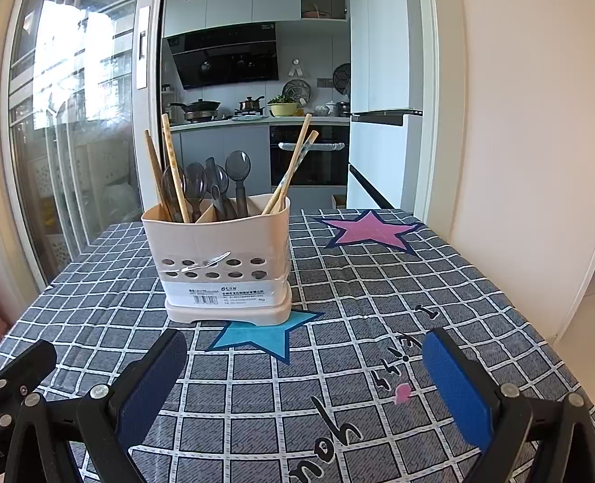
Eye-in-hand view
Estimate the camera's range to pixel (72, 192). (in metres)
0.619 m, roughly.
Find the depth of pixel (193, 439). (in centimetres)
17.4 cm or so.
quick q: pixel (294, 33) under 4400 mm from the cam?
Yes
